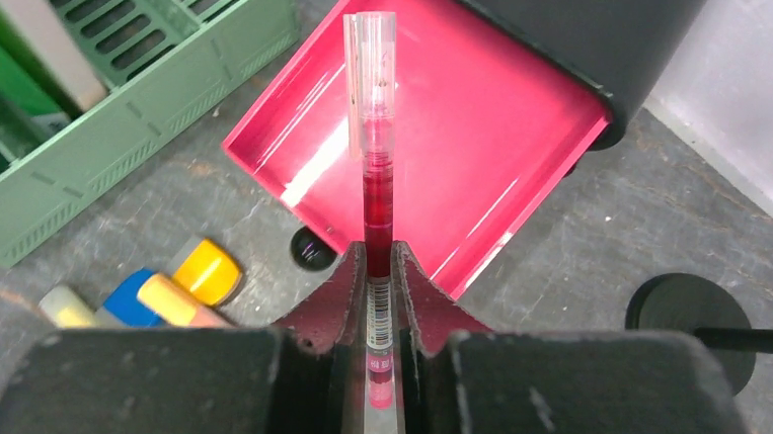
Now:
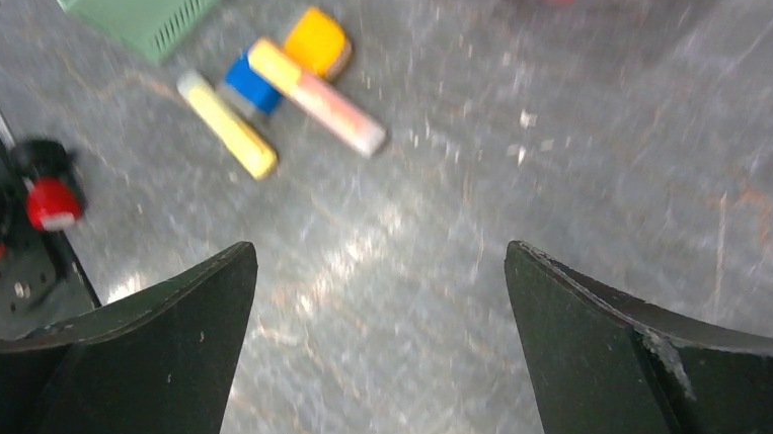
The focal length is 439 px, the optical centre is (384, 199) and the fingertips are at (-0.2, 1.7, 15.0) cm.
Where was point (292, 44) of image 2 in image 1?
[183, 273]
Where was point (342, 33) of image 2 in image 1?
[234, 262]
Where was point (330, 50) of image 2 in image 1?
[223, 283]
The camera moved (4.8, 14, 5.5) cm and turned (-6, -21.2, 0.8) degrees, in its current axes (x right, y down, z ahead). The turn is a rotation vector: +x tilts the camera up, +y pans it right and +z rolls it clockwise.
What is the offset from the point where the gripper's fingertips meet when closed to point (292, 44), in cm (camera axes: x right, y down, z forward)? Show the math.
Same point in image 1: (183, 273)
Lens distortion: small
With the camera's turn undone = (183, 273) rotated by (6, 21.2, -0.8) degrees = (360, 223)
Parallax in y = 223 - 44 = 179 px
Pixels from centre = 223 - 199 = 24 px
Depth = (focal length * move down - pixels from centre * move ahead) / parallax = (439 * 14 - 24 * 5.5) / 179 = (6146 - 132) / 179 = 6014 / 179 = 33.6 cm
Right of the camera = (x - centre x) * depth / focal length = (292 - 384) * 33.6 / 439 = -7.0 cm
Down from the camera = (y - centre y) * depth / focal length = (44 - 199) * 33.6 / 439 = -11.9 cm
Offset = (right, down, depth) - fingertips = (-7.0, -11.9, 33.6) - (-0.2, 1.7, 15.0) = (-6.8, -13.6, 18.6) cm
Between the fingers? no
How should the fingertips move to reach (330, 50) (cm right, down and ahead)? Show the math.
Same point in image 1: (223, 283)
Lens distortion: small
With the camera's turn undone = (223, 283) rotated by (6, 21.2, -0.8) degrees = (394, 233)
Parallax in y = 233 - 50 = 183 px
Pixels from centre = 233 - 199 = 34 px
Depth = (focal length * move down - pixels from centre * move ahead) / parallax = (439 * 14 - 34 * 5.5) / 183 = (6146 - 187) / 183 = 5959 / 183 = 32.6 cm
Right of the camera = (x - centre x) * depth / focal length = (330 - 384) * 32.6 / 439 = -4.0 cm
Down from the camera = (y - centre y) * depth / focal length = (50 - 199) * 32.6 / 439 = -11.1 cm
Offset = (right, down, depth) - fingertips = (-4.0, -11.1, 32.6) - (-0.2, 1.7, 15.0) = (-3.8, -12.8, 17.6) cm
Between the fingers? no
